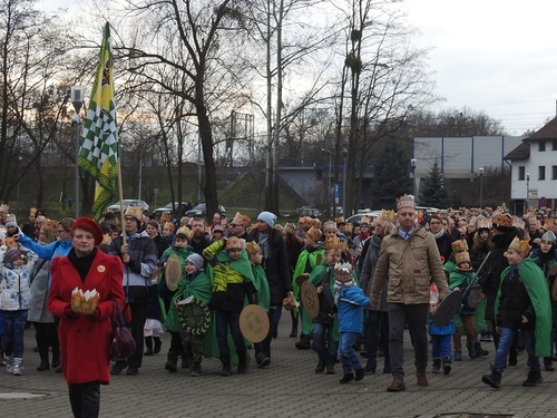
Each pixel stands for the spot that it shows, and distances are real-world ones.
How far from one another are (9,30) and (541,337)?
34539 mm

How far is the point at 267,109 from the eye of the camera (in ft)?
126

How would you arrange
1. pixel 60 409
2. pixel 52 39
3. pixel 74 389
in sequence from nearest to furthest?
pixel 74 389, pixel 60 409, pixel 52 39

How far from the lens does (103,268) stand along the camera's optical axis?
8501mm

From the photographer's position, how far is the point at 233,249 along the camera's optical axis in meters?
13.3

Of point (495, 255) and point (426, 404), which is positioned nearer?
point (426, 404)

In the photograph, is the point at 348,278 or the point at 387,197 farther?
the point at 387,197

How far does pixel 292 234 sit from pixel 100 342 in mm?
10433

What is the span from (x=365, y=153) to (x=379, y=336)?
33319mm

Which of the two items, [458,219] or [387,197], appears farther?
[387,197]

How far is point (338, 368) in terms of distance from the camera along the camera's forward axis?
45.9ft

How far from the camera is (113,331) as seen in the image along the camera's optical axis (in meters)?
8.64

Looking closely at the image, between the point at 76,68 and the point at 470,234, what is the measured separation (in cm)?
1762

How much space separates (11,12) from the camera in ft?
141

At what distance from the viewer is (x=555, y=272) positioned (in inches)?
542

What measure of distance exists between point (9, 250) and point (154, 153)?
25.7 m

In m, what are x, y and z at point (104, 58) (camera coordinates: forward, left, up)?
(13.81, 2.11, 1.82)

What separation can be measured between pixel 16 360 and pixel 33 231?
23.1 feet

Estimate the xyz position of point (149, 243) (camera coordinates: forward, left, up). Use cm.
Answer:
(1371, 155, -42)

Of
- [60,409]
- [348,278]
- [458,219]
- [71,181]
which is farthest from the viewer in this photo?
[71,181]

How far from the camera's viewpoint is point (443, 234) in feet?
52.4

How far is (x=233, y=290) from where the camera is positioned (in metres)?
13.3

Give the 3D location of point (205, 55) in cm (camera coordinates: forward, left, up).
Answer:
(3532, 227, 478)
